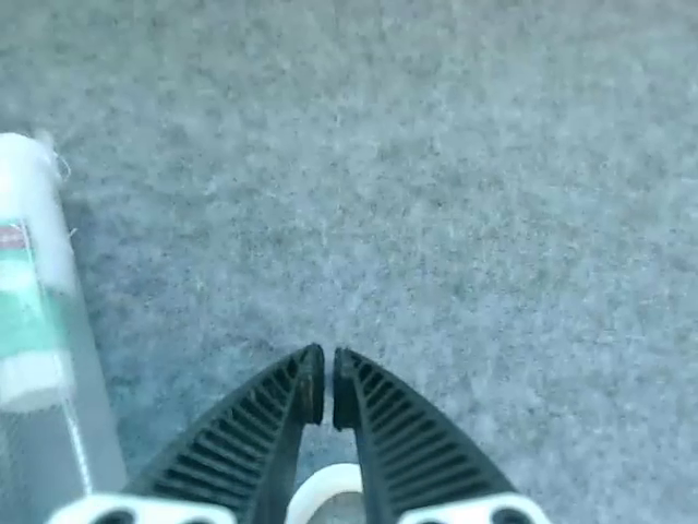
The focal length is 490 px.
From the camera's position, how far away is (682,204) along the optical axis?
7.45 inches

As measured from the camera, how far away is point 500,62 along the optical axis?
0.22 metres

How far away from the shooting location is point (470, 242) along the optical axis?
0.591 ft

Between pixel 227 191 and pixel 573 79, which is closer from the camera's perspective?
pixel 227 191

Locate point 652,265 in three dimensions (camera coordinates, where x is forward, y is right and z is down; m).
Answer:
(0.178, 0.105, 0.001)

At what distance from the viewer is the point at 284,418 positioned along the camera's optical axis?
99 millimetres

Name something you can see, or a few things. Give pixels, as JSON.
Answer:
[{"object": "green-label tube", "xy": [27, 274]}]

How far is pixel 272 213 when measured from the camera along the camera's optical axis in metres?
0.18

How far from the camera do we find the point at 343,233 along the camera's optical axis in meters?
0.18

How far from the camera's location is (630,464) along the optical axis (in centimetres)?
15.0

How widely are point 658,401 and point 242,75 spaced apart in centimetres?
19.8

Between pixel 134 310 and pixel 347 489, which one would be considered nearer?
pixel 347 489

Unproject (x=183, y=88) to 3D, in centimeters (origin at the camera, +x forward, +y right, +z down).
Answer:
(20.7, -7.4, -7.3)

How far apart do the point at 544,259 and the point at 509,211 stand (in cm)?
2.2

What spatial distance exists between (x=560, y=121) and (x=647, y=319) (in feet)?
0.28

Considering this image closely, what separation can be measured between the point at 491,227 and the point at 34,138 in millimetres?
182

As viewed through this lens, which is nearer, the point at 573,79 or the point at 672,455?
the point at 672,455

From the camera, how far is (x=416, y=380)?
0.522 ft
